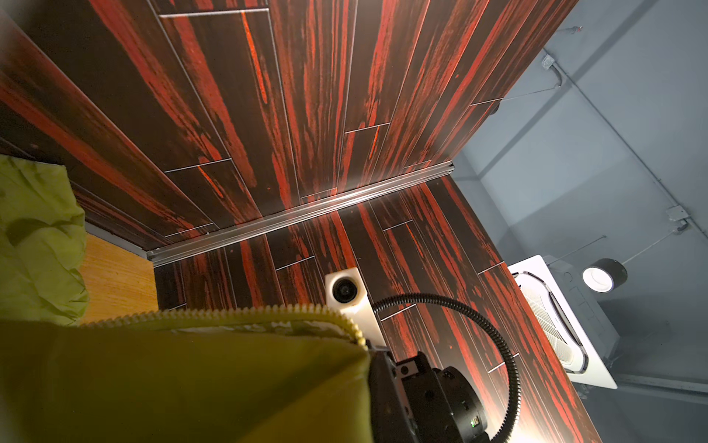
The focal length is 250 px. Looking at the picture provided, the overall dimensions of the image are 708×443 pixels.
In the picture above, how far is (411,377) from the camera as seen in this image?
0.185 m

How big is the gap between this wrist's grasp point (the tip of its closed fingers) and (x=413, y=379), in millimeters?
109

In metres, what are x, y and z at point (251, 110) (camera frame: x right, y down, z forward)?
(-0.180, -0.172, 0.394)

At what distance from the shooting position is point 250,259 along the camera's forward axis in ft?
2.274

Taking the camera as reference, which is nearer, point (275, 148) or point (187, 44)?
point (187, 44)

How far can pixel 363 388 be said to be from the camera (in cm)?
8.7

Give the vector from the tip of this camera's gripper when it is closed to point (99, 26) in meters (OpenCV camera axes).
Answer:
(-0.263, -0.237, 0.154)

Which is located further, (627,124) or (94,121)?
(627,124)

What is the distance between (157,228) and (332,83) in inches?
19.71

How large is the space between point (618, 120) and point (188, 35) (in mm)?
2790

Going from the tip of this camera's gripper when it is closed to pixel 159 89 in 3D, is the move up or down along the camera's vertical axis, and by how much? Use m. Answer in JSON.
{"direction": "up", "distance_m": 0.214}

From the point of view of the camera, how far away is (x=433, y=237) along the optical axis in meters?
0.800

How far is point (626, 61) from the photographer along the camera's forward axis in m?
1.828

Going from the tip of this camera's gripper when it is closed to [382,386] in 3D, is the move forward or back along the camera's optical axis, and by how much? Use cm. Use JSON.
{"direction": "back", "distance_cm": 1.8}

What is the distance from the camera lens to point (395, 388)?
75mm

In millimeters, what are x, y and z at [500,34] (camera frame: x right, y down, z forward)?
(251, -332, 462)

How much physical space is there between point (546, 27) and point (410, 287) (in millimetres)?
627

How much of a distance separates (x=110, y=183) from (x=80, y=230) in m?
0.085

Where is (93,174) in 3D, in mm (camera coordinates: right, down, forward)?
(-423, -76, 386)

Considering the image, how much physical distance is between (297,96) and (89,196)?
388mm

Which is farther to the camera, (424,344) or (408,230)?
(408,230)

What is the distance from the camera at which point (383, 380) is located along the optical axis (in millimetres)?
78

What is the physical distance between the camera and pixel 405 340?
0.673 meters

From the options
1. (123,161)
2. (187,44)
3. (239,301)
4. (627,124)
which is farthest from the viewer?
(627,124)

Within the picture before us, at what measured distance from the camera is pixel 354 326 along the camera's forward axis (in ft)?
0.370

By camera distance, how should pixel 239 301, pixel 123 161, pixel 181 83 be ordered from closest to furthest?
pixel 181 83, pixel 123 161, pixel 239 301

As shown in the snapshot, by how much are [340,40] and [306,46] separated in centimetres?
5.0
